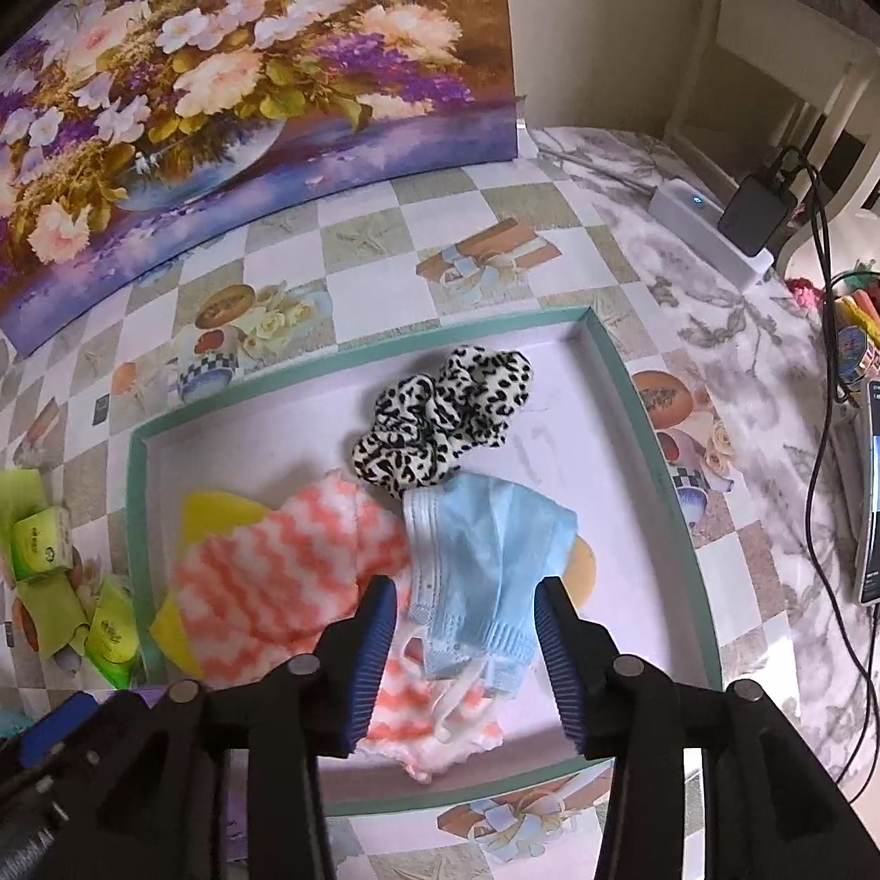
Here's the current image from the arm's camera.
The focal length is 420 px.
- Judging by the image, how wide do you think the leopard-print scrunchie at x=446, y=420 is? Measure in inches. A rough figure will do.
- approximately 2 in
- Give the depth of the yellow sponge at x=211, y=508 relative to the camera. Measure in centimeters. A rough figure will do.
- approximately 18 cm
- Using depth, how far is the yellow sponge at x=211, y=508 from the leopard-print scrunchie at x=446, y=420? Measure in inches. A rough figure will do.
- approximately 5 in
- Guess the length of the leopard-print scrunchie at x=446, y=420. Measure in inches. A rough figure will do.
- approximately 4 in
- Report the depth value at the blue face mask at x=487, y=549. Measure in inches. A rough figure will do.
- approximately 7 in
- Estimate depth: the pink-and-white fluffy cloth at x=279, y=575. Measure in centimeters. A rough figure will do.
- approximately 15 cm
